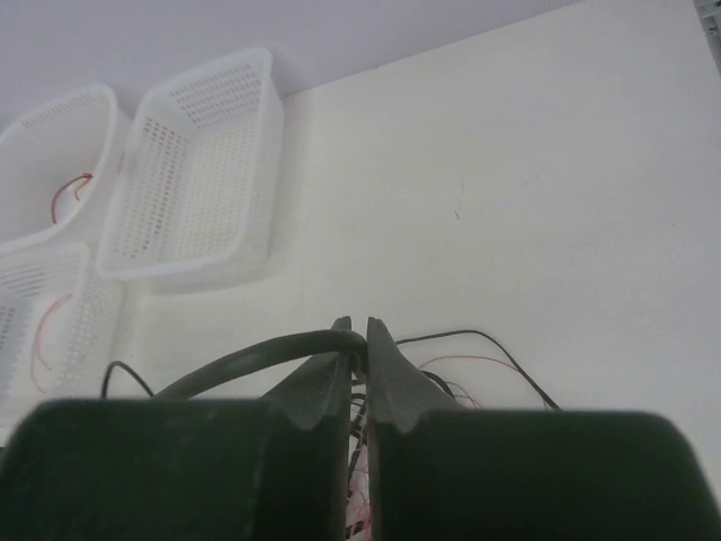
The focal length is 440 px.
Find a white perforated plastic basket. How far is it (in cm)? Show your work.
Pixel: (192, 207)
Opposite edges: (179, 284), (206, 64)
Apparent size = √((206 − 179)² + (284 − 64)²) = 222 px
True size ≈ 34.8 cm
Distance = focal length × true size / apparent size = 440 × 34.8 / 222 = 69.0 cm
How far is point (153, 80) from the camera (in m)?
0.709
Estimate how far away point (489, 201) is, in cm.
54.7
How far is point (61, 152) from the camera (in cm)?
84.7
